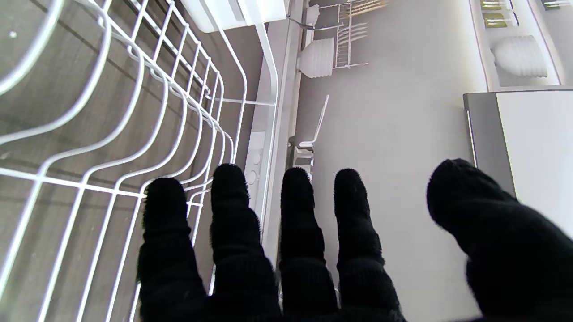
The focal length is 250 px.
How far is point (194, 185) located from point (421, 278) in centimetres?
54.0

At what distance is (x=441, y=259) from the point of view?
558 mm

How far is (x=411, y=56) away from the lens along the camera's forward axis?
28.41 inches

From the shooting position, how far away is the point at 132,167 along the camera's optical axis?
0.746 ft

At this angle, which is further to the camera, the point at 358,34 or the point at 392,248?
the point at 358,34

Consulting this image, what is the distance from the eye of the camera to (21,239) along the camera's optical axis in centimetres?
14.4

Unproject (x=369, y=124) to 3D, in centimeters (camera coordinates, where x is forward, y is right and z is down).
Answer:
(68.2, 22.3, -10.0)

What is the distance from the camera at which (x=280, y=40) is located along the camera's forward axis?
590 mm

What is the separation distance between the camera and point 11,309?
14.0cm

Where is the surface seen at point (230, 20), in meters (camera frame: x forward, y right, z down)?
(0.277, -0.068, -0.160)

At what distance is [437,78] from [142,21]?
0.730 metres

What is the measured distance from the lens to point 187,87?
0.950 ft

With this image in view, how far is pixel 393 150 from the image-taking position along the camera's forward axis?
2.135 ft

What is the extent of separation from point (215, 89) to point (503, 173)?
25.86 inches

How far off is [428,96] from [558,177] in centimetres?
33.8

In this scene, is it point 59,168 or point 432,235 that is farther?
point 432,235

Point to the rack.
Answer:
(134, 103)

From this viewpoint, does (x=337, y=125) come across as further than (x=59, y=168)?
Yes
